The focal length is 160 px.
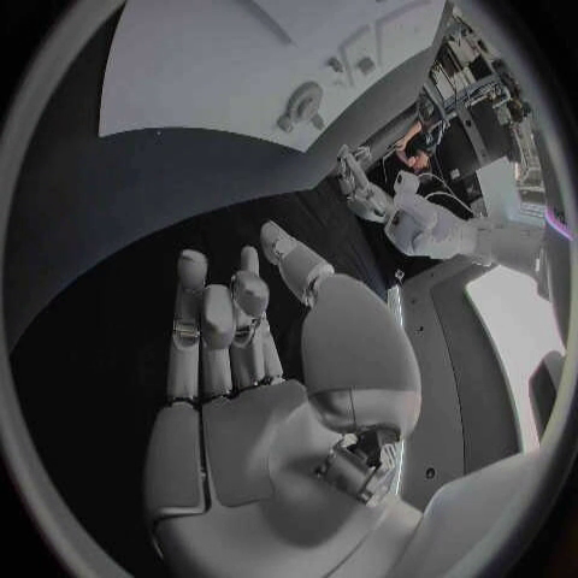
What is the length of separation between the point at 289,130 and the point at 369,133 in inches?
21.19

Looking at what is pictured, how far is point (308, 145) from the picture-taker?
33.2 cm

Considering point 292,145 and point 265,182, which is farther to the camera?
point 265,182

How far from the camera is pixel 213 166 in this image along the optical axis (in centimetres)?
20.7

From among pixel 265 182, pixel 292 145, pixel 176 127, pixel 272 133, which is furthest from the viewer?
pixel 265 182

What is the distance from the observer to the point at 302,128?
25.3cm

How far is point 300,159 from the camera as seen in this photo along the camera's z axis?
0.393 m

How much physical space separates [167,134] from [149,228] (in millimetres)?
139

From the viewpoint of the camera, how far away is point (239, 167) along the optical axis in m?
0.256

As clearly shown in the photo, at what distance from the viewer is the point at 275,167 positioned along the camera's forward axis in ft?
1.144

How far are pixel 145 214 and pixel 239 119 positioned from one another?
163 millimetres

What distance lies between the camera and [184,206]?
232 millimetres

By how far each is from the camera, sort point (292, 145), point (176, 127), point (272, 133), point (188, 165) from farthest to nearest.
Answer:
point (292, 145) > point (272, 133) > point (188, 165) > point (176, 127)

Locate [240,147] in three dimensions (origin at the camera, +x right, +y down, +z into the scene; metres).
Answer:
(-0.068, -0.173, 0.210)

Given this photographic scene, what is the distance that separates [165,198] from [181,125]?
0.101 meters

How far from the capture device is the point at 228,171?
0.244 m

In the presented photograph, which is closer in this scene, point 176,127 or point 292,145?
point 176,127

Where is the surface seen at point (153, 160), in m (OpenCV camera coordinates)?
(-0.140, -0.109, 0.120)

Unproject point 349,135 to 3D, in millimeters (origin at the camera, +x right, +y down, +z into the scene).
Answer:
(215, -404, 423)

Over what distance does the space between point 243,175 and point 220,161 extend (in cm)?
8.3

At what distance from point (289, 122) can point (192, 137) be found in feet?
0.457

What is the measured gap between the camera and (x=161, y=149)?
0.389ft

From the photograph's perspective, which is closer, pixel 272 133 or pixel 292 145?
pixel 272 133
